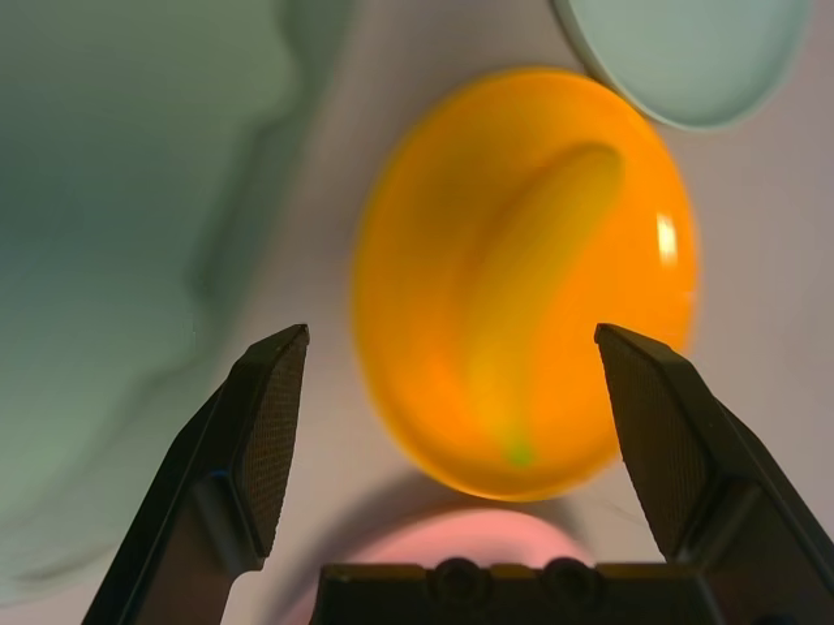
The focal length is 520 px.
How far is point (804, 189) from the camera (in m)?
0.329
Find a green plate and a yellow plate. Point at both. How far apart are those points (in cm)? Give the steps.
Green plate: pixel (699, 64), depth ≈ 27.5 cm
Yellow plate: pixel (528, 220), depth ≈ 23.9 cm
Gap in the image plane ≈ 13.7 cm
Depth gap = 27.5 − 23.9 = 3.6 cm
Straight-line distance = √(gap in the image plane² + depth gap²) = √(13.7² + 3.6²) = 14.2 cm
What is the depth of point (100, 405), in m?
0.182
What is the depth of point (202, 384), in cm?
19.6
